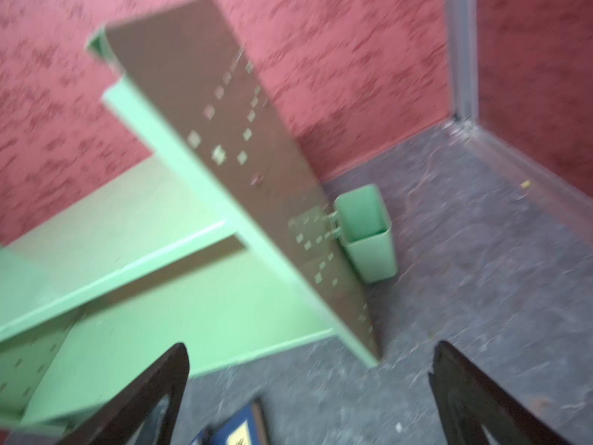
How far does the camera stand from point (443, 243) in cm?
35.8

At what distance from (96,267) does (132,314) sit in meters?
0.270

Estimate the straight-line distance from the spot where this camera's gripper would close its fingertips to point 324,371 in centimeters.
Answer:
27.8

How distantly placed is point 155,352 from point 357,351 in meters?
0.254

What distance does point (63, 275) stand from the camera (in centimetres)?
20.9

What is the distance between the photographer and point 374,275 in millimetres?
357

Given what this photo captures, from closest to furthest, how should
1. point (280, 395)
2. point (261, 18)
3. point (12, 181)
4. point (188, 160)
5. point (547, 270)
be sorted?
point (188, 160), point (547, 270), point (280, 395), point (261, 18), point (12, 181)

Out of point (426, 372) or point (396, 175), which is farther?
point (396, 175)

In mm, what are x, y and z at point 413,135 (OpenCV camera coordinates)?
(273, -190, 569)

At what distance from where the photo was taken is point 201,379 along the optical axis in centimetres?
42.4

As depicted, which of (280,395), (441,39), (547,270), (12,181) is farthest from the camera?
(12,181)

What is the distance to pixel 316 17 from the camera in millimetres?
415

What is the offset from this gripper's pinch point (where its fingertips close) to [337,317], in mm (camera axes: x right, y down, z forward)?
(30, 27, 117)

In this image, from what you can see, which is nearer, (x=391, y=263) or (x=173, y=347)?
(x=173, y=347)

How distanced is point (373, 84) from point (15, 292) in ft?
1.893

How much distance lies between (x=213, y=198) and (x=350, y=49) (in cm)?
45.3

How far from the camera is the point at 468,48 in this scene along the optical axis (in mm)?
436

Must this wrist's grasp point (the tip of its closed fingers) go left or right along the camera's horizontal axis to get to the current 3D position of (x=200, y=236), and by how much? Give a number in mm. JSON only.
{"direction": "left", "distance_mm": 59}

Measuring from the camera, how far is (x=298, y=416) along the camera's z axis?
31.9 cm

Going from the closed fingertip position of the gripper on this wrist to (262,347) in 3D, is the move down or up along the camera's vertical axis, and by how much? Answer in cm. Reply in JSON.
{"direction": "down", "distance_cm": 6.9}

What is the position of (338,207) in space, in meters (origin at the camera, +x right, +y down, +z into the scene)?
(0.063, -0.021, 0.363)

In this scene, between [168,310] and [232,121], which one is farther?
[168,310]

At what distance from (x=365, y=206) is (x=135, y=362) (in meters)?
0.368

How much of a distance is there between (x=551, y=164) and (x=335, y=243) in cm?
38.4

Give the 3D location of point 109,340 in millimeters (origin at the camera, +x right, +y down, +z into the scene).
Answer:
(-282, 166, 392)

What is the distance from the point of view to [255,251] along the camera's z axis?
0.152 m

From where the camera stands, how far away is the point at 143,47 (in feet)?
0.348
